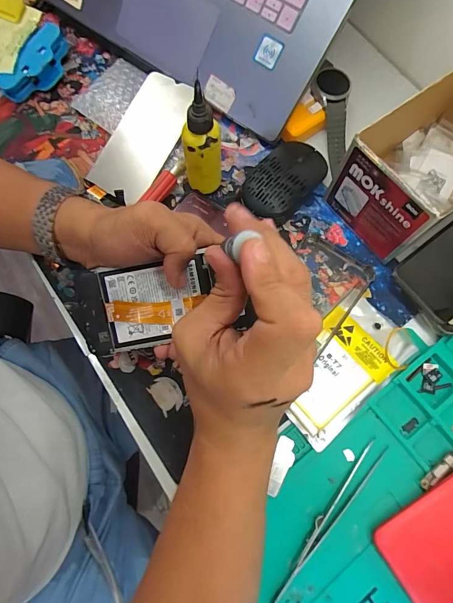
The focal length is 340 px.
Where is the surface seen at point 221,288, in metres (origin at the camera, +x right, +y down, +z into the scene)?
(-0.003, -0.008, 0.208)

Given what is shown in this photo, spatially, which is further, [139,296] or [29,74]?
[29,74]

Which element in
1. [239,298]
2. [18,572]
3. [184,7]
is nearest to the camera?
[239,298]

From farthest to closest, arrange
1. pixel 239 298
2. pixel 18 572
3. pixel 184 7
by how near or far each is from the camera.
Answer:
pixel 184 7 > pixel 18 572 > pixel 239 298

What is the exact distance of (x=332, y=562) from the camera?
0.287m

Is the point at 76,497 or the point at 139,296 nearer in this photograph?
the point at 139,296

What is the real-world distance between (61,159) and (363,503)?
0.462 meters

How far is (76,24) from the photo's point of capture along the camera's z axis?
0.433 metres

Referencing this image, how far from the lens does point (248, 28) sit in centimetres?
35.7

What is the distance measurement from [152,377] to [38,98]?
364mm

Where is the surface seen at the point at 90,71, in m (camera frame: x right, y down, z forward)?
(-0.168, -0.284, 0.421)

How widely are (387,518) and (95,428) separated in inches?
14.90

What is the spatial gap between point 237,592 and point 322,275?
0.266m

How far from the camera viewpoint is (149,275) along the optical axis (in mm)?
277

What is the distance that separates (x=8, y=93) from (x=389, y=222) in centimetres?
45.4

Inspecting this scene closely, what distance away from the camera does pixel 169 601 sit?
22.5cm

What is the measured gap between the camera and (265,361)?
153 mm

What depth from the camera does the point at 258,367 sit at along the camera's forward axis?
15.5 cm

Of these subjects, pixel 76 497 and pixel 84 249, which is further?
pixel 76 497

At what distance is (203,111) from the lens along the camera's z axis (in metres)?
0.282

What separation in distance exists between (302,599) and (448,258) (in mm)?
473

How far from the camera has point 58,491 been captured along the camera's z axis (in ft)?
1.206

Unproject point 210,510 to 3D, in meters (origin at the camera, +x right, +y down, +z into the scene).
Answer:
(-0.010, 0.133, 0.220)
